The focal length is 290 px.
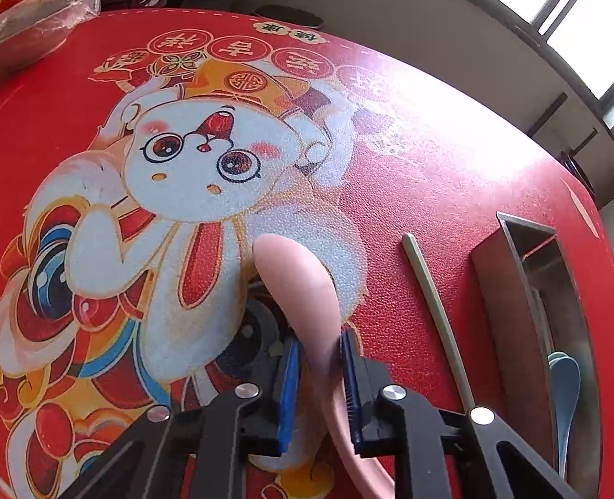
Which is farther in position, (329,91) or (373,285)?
(329,91)

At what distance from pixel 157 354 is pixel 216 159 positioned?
0.386 feet

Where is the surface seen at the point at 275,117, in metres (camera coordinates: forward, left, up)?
(0.204, 0.024, 0.099)

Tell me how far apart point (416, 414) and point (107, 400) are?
0.121 metres

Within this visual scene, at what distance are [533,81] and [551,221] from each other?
3.594 ft

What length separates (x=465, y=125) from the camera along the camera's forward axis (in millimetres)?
307

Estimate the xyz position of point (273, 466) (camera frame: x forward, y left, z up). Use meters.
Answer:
(0.099, 0.015, -0.091)

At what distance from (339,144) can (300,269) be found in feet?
0.401

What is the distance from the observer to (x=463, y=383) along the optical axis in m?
0.134

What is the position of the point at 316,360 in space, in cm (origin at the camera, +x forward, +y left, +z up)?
(11.2, -0.4, -4.5)

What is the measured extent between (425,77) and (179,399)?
46.3 centimetres

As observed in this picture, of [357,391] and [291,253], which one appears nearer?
[357,391]

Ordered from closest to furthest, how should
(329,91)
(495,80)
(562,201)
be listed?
(329,91) → (562,201) → (495,80)

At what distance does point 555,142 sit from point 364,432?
1686mm

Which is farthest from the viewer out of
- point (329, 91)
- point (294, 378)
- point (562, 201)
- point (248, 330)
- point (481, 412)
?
point (562, 201)

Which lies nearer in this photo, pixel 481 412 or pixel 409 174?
pixel 481 412

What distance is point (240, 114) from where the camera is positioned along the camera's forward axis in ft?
0.645

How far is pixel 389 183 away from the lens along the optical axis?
0.660 feet

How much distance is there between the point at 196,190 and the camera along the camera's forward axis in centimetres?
15.5

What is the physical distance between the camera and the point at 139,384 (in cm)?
10.1

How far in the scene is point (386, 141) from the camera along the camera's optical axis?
228 mm

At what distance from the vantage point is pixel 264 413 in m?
0.072

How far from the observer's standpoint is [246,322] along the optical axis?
0.421 ft
